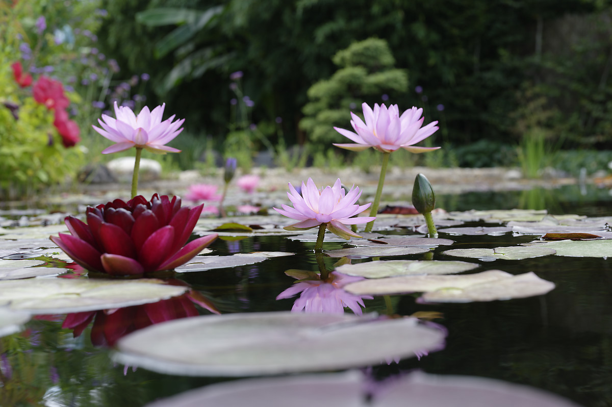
Operator: Say the depth of the small pink blossom at pixel (387, 129). Report lengths in cm. Digits only.
Robot: 90
Operator: What size is the dark red water lily at pixel (133, 236) along its longest edge? Report lengths in cm. Digits only.
Robot: 16
Operator: How big is the small pink blossom at pixel (387, 129) along its longest side? Report lengths in cm. Digits only.
Robot: 12
